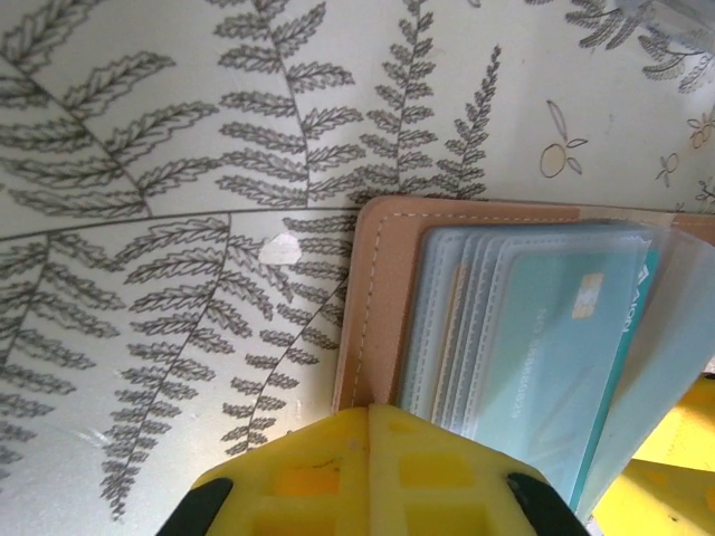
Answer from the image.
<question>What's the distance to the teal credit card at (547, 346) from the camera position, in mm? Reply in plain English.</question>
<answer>Measured from the camera, the teal credit card at (547, 346) is 99 mm away.</answer>
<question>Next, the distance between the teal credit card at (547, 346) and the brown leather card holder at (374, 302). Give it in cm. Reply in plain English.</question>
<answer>The Euclidean distance from the teal credit card at (547, 346) to the brown leather card holder at (374, 302) measures 4 cm.</answer>
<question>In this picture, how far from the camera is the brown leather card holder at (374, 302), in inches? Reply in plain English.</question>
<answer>The brown leather card holder at (374, 302) sits 3 in from the camera.</answer>
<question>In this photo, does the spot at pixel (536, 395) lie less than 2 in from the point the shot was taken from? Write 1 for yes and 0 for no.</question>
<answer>0</answer>
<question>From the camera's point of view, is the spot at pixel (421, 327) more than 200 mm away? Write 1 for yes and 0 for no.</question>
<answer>0</answer>
